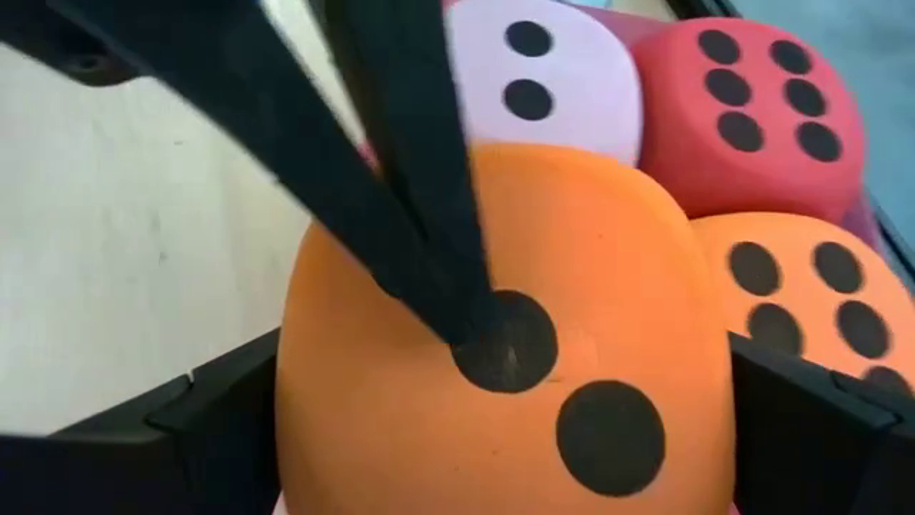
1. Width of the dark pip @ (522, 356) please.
1.5 cm
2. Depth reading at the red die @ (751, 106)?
16.1 cm
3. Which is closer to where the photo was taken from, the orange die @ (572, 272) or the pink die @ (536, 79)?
The orange die
